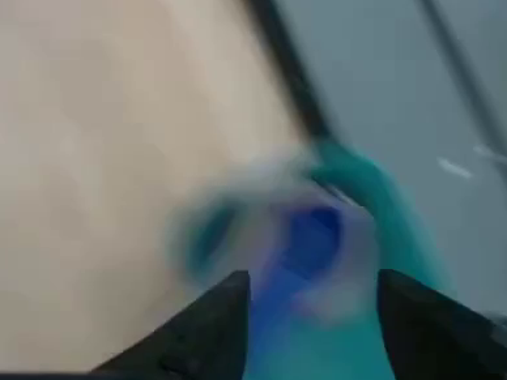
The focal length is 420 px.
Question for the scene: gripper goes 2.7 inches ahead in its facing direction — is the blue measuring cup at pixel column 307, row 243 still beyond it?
Yep.
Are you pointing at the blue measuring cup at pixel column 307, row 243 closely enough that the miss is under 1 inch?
Nope.
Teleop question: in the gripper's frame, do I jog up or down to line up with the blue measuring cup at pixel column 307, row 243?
Down.
